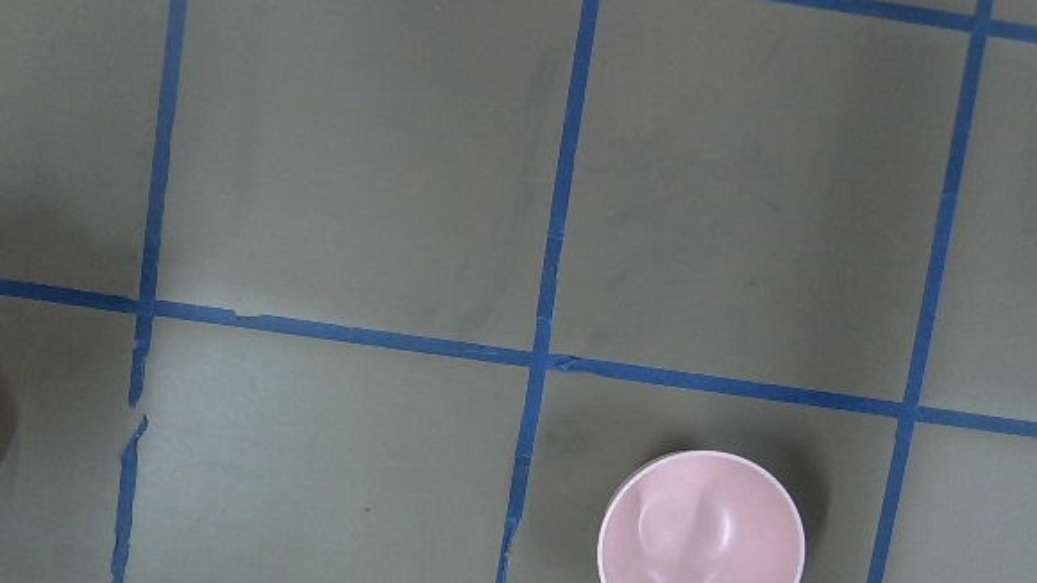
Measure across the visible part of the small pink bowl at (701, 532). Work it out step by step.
Real span ≈ 11.8 cm
Edge pixels: (598, 551), (803, 551)
Apparent span = 803 − 598 = 205 px
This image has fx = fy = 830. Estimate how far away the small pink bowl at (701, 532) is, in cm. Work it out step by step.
Distance from the camera = focal length × real span / apparent span = 830 × 11.8 / 205 = 47.8 cm
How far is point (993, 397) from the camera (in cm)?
52.2
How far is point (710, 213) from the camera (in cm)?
50.6
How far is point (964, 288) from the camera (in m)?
0.513
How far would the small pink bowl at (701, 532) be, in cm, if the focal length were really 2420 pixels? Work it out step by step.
Distance from the camera = focal length × real span / apparent span = 2420 × 11.8 / 205 = 139.3 cm
